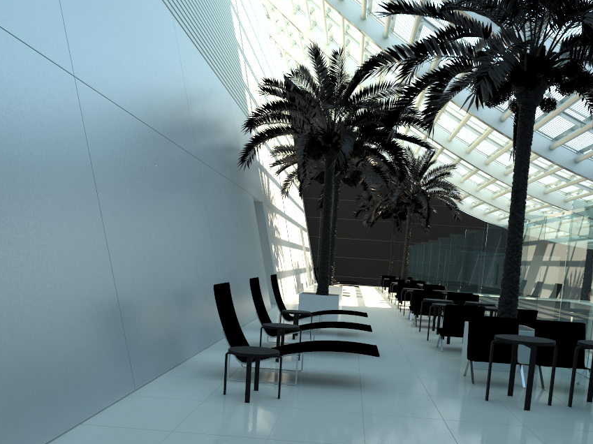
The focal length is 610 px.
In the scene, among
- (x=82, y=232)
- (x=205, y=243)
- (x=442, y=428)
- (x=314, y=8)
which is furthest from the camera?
(x=314, y=8)

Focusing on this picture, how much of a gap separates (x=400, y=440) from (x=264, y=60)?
2555 centimetres

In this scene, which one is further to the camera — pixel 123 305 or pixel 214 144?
pixel 214 144

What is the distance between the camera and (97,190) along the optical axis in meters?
6.58

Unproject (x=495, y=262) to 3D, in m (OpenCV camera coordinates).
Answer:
(4.82, 0.96, 14.72)

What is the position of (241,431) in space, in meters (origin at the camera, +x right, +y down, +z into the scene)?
(-0.49, 1.80, 5.07)

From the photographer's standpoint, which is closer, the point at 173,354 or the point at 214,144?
the point at 173,354

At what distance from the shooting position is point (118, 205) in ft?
23.3

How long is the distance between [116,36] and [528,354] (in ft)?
23.8

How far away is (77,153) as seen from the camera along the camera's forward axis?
630 cm

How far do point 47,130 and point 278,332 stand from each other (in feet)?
14.0

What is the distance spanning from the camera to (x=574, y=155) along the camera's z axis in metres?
21.0

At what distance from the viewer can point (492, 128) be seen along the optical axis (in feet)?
70.4

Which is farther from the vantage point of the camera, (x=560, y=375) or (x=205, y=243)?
(x=205, y=243)

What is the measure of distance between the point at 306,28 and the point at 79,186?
77.5 feet

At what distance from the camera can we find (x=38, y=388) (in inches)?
179

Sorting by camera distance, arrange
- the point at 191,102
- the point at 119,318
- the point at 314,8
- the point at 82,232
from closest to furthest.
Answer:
the point at 82,232 < the point at 119,318 < the point at 191,102 < the point at 314,8

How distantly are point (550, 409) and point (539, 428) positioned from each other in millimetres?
988

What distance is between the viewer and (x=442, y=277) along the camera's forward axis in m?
23.1

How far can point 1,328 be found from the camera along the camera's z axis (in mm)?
4280

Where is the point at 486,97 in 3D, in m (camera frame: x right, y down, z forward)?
(2.48, -1.59, 8.32)

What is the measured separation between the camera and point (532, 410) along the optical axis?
6487 millimetres

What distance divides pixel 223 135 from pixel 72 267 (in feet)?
31.1
